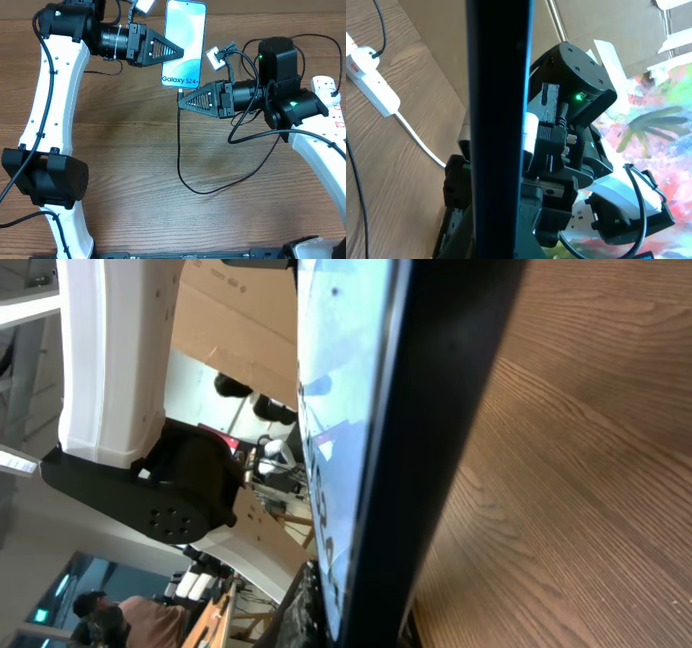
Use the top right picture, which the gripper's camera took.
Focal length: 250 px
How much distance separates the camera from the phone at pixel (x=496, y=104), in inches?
2.0 inches

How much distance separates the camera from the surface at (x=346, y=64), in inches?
18.1 inches

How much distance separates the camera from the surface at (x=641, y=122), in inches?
41.4 inches

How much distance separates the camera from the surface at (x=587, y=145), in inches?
10.8 inches

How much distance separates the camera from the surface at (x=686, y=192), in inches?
50.7 inches

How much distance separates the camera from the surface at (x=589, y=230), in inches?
17.9 inches

